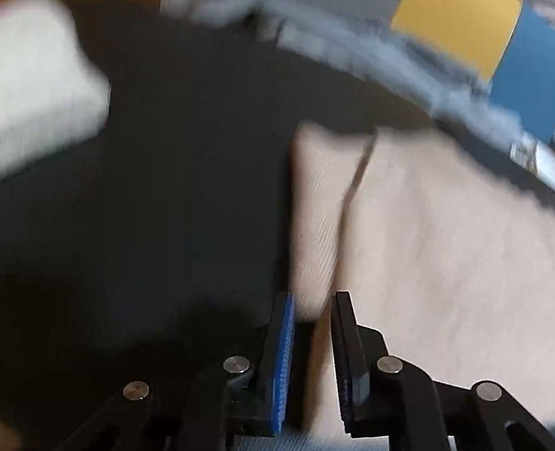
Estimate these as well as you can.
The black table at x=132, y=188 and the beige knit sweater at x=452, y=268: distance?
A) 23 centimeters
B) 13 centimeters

A) 23 centimeters

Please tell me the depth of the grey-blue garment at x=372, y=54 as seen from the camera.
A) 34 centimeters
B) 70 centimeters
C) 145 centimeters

B) 70 centimeters

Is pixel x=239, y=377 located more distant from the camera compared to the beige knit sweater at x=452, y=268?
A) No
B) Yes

A) No

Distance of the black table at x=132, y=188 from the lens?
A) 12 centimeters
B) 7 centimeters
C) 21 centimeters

C) 21 centimeters

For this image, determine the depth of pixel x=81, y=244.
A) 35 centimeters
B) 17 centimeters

B) 17 centimeters

